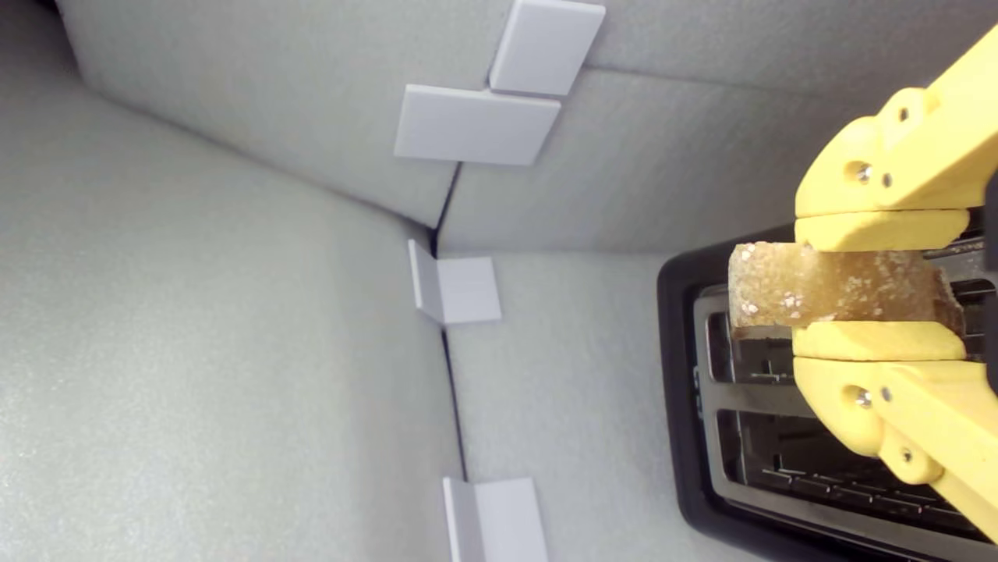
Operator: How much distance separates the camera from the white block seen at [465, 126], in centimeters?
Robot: 48.3 centimeters
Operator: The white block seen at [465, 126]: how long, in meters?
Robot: 0.129 meters
